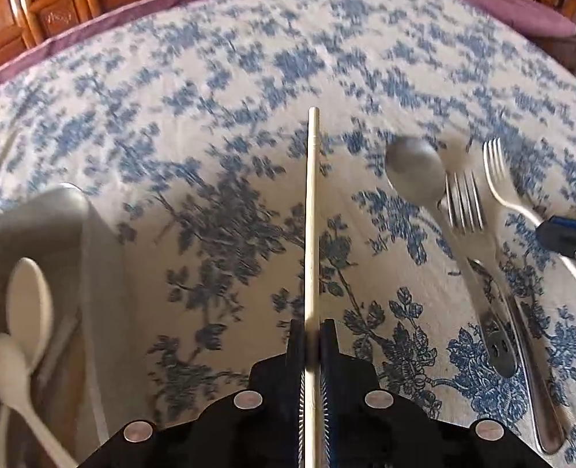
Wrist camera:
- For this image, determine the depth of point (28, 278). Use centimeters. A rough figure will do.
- The camera sees point (28, 278) at a depth of 17 cm.
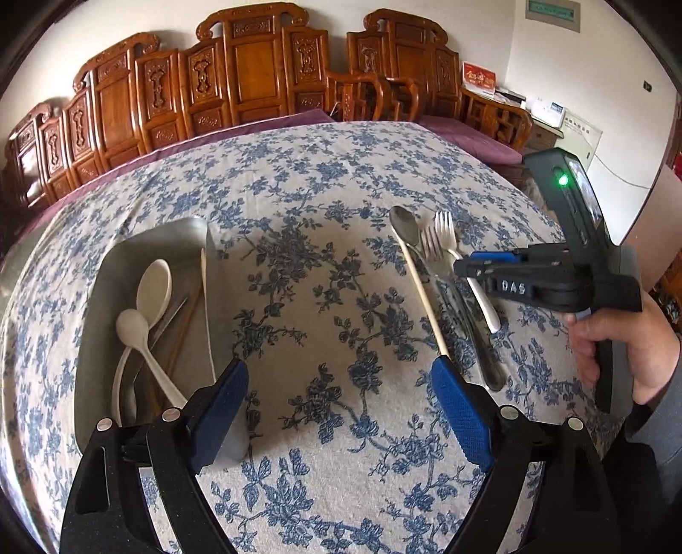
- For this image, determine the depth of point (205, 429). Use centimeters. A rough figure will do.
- The camera sees point (205, 429) at a depth of 7 cm.
